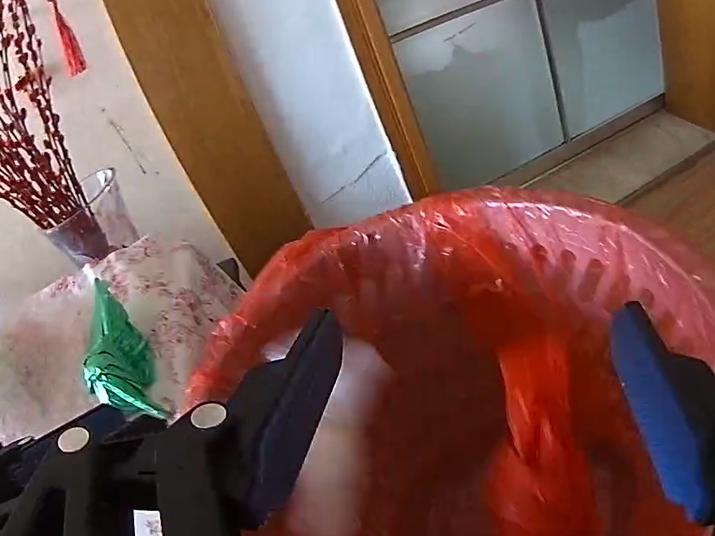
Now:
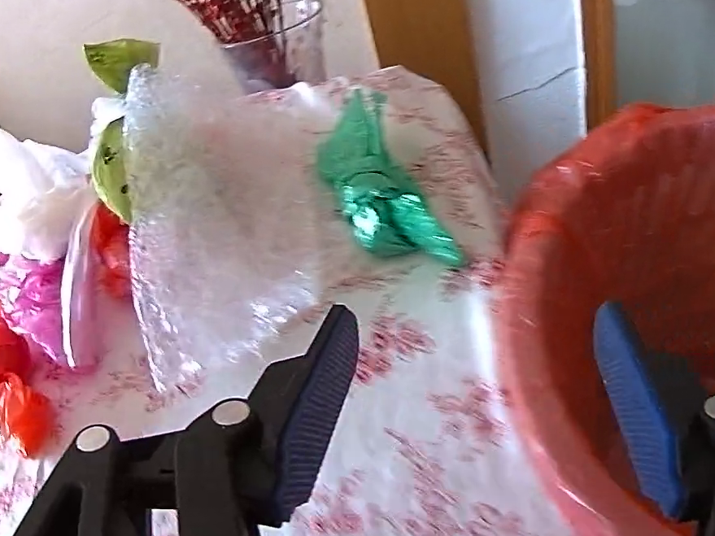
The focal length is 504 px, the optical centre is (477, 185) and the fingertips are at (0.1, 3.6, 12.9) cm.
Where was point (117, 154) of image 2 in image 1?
out of view
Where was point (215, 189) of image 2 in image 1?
[20, 380]
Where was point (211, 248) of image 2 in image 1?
[23, 427]
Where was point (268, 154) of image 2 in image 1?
[54, 342]
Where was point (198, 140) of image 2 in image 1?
[3, 344]
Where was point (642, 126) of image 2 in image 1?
[295, 263]
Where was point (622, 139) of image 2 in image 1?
[273, 283]
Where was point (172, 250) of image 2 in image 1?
out of view
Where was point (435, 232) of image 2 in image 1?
[134, 398]
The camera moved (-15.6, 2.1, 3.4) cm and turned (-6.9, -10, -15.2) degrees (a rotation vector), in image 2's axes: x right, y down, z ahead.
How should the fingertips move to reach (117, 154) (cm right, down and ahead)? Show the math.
Match in image 1: out of view, so can't triangulate
Depth by eye: about 22.7 cm
Right of the camera: about -20.0 cm
Down from the camera: about -1.7 cm
Offset = (right, down, depth) - fingertips = (-20.0, -1.7, 22.7) - (0.1, 3.6, 12.9) = (-20.1, -5.3, 9.8) cm
Between the fingers? no
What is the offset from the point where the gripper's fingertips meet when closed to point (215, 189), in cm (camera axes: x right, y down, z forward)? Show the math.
Match in image 1: (20, 380)
Lens distortion: too large to triangulate
Depth by eye: about 24.8 cm
Right of the camera: about -14.3 cm
Down from the camera: about 0.2 cm
Offset = (right, down, depth) - fingertips = (-14.3, 0.2, 24.8) - (0.1, 3.6, 12.9) = (-14.4, -3.4, 11.9) cm
Between the fingers? no
